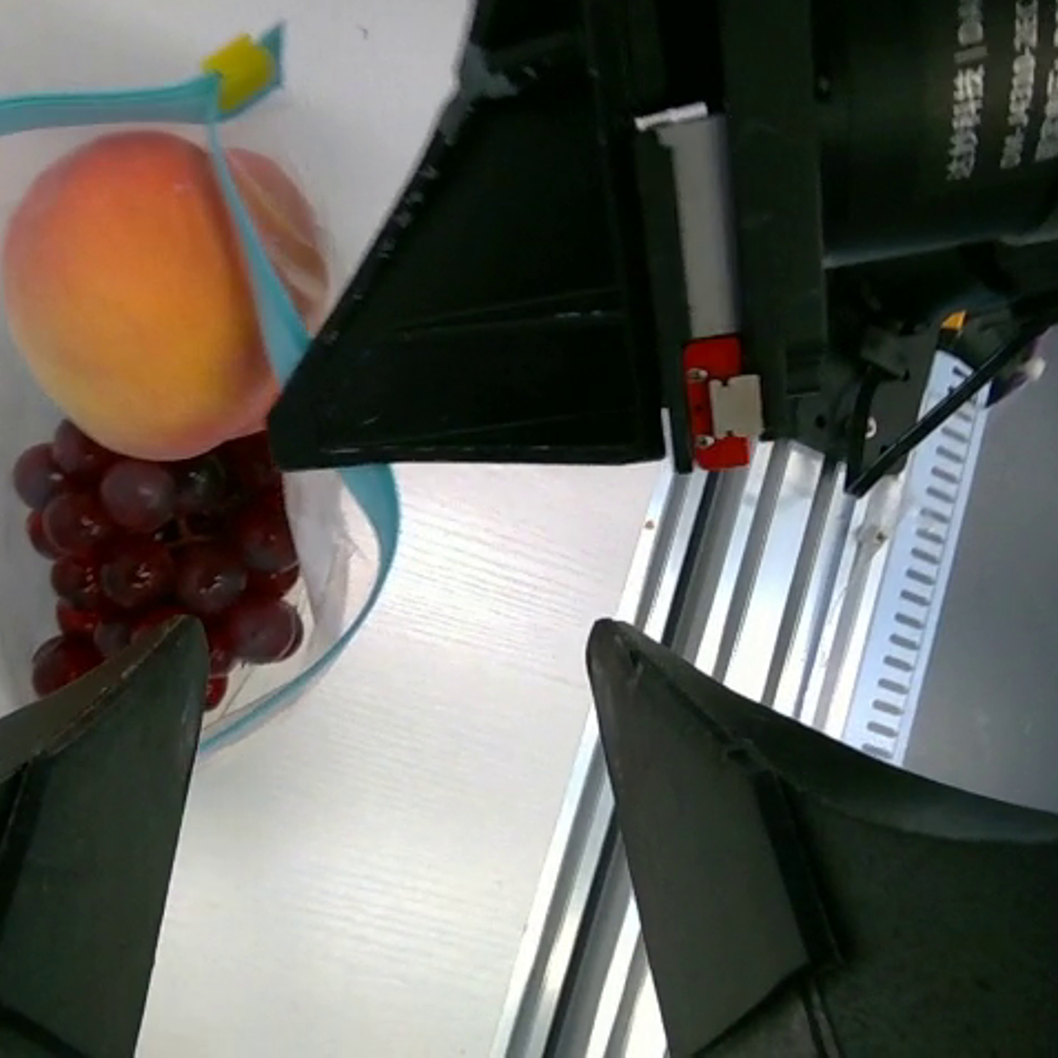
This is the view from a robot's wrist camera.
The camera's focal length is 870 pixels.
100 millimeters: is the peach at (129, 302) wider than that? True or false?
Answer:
false
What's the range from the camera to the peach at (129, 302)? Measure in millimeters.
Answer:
The peach at (129, 302) sits 180 millimeters from the camera.
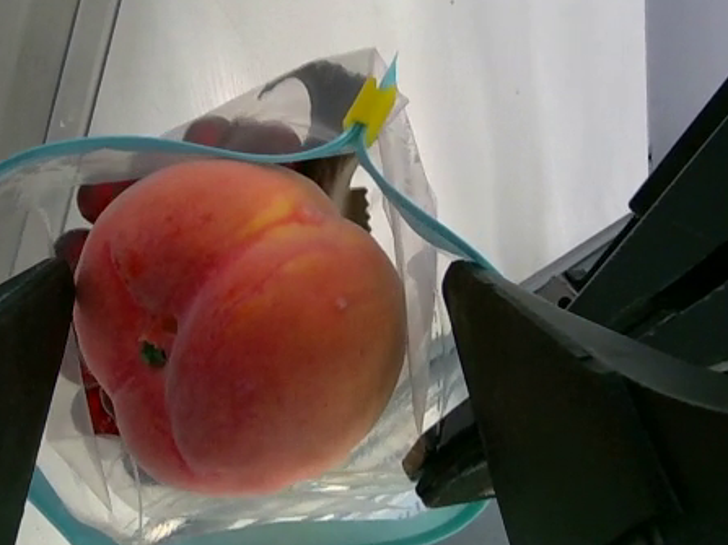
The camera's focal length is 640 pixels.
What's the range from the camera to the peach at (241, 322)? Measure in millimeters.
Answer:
The peach at (241, 322) sits 122 millimeters from the camera.
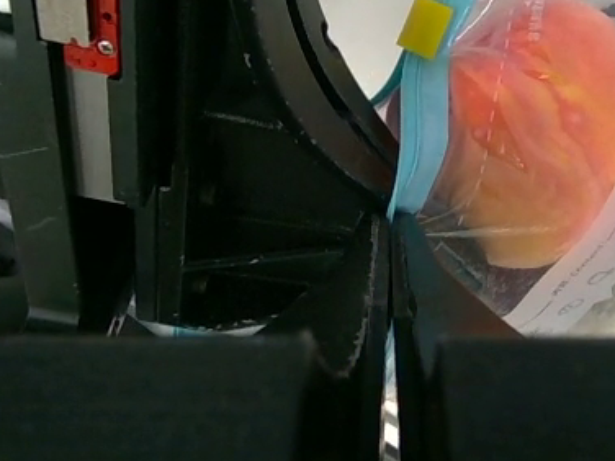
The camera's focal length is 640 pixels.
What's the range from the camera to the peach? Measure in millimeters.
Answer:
The peach sits 158 millimeters from the camera.
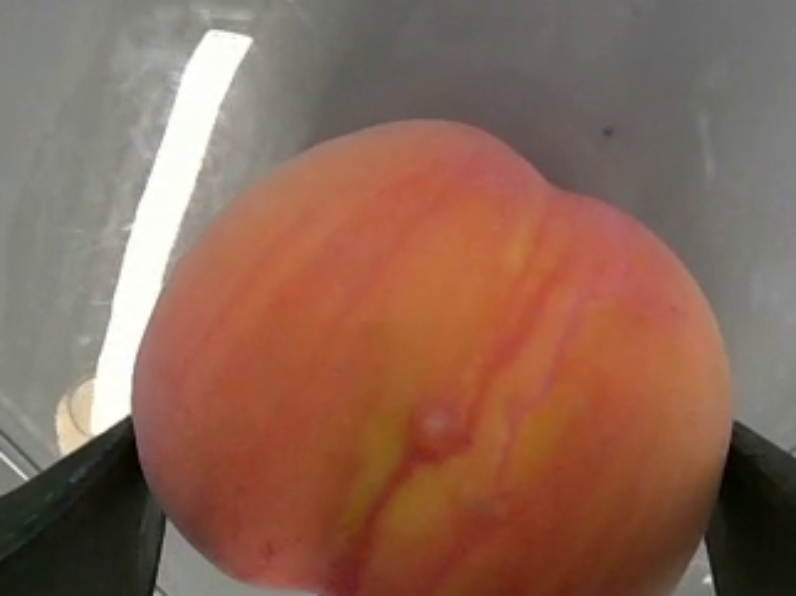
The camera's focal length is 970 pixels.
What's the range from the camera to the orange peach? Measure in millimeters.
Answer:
The orange peach sits 107 millimeters from the camera.
